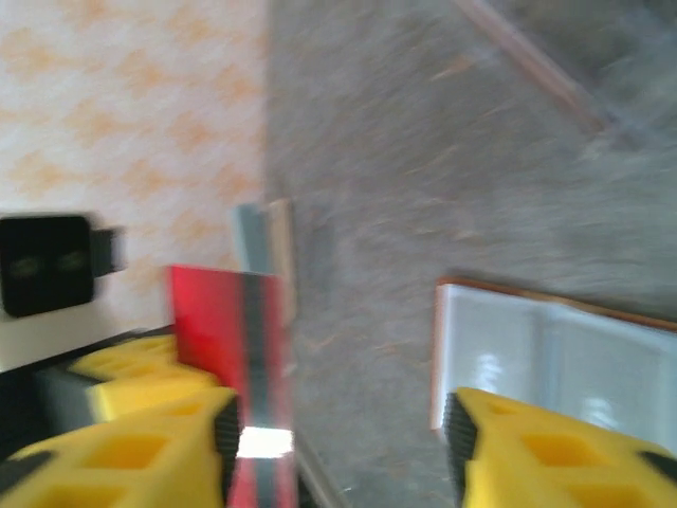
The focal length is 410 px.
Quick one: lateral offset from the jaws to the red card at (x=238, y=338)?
3.3 centimeters left

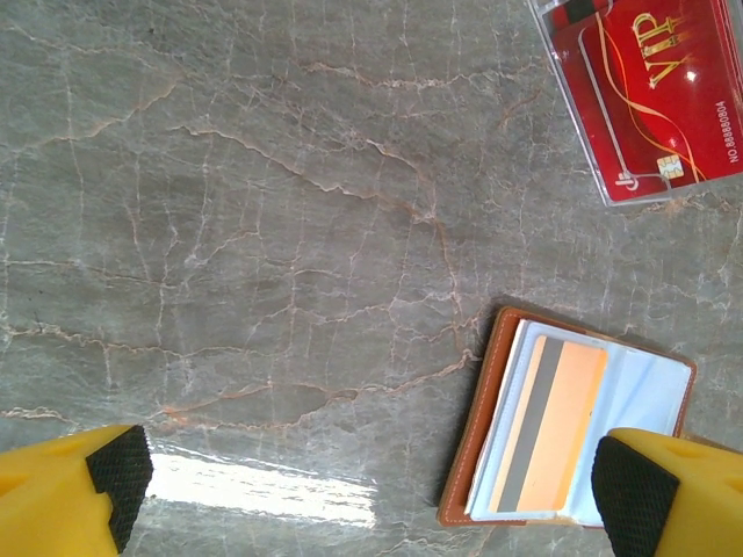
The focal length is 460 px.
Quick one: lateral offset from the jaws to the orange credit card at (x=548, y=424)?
8.5 centimeters right

